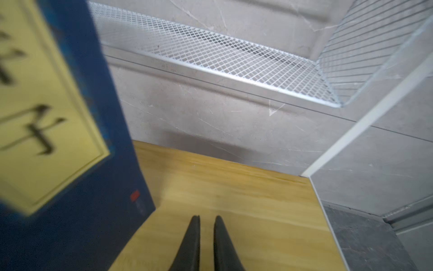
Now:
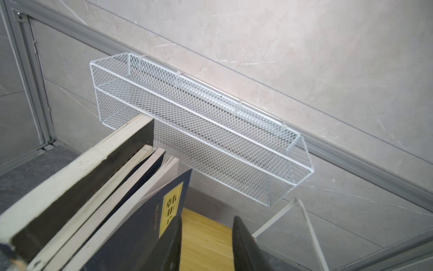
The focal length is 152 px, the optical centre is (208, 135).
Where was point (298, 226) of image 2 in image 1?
[355, 157]
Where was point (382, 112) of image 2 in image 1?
out of view
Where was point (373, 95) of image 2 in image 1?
out of view
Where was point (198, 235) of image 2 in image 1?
[199, 188]
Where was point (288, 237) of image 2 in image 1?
[337, 175]
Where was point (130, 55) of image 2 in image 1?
out of view
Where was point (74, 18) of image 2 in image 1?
out of view
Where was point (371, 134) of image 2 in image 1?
out of view
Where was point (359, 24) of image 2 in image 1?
out of view
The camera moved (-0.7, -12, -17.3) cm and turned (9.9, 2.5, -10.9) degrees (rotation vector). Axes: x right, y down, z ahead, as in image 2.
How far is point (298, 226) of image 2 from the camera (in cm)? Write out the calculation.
Same point in image 1: (355, 157)
Lens distortion: small, but non-square pixels can throw off triangulation
Depth ≈ 50.7 cm
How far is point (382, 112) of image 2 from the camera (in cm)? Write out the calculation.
Same point in image 1: out of view, so can't triangulate
Depth ≈ 30.7 cm
